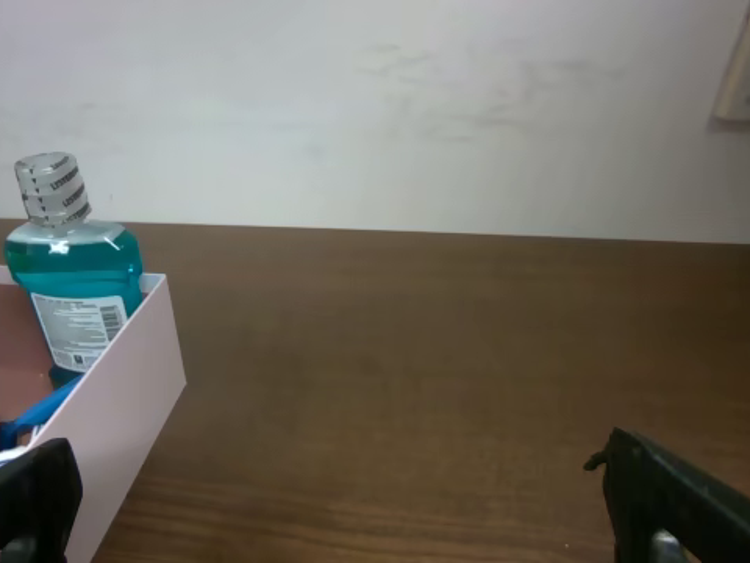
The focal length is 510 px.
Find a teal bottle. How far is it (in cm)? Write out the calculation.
Location: (74, 260)
Opposite edges: (17, 282), (134, 237)
Span in pixels = √((134 - 17)² + (282 - 237)²) = 125 px
Actual span ≈ 7.4 cm
Depth = focal length × actual span / span in pixels = 510 × 7.4 / 125 = 30.2 cm
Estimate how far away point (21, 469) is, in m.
0.077
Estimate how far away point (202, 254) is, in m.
0.571
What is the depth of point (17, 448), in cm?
29.6
